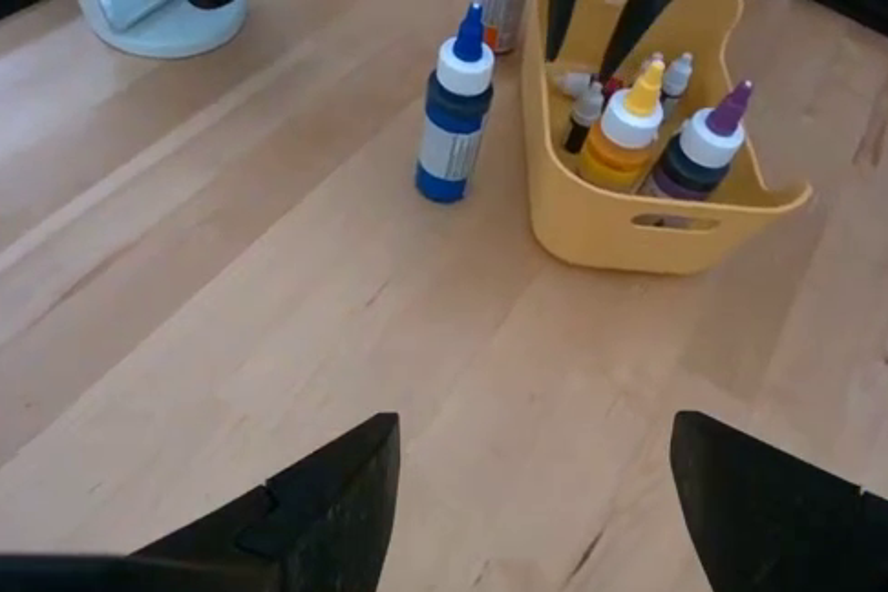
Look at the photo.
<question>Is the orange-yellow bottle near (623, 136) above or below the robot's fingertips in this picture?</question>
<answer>Above</answer>
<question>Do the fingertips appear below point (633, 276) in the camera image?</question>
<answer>Yes</answer>
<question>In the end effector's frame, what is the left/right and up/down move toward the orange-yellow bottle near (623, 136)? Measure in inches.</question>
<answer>Right 3 in, then up 2 in</answer>
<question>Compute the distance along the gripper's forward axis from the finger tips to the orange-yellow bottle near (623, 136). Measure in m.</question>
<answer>Around 0.21 m</answer>
